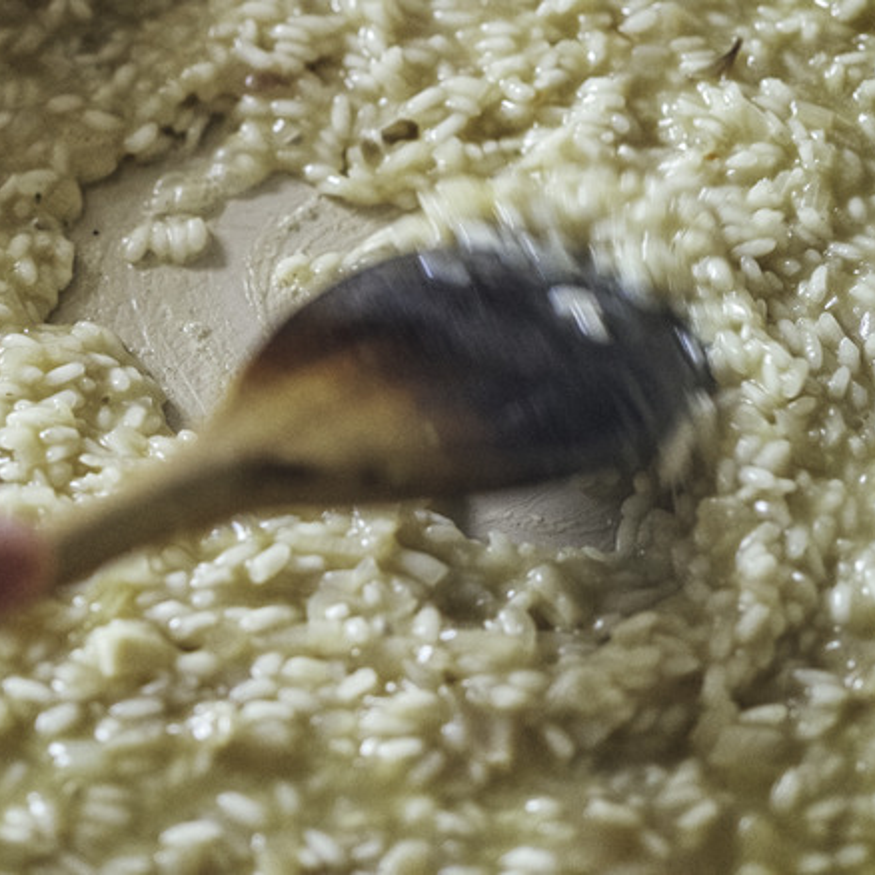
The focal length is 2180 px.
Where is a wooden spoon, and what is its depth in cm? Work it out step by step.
Position in the image: (424, 396)
Opposite edges: (58, 522), (682, 324)
Size in pixels = √((682 - 58)² + (522 - 324)²) = 655 px
Physical size ≈ 11.5 cm
Distance = focal length · physical size / size in pixels = 2180 · 11.5 / 655 = 38.3 cm
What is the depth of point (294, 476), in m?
0.357
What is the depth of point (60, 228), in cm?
47.2
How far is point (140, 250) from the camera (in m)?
0.468
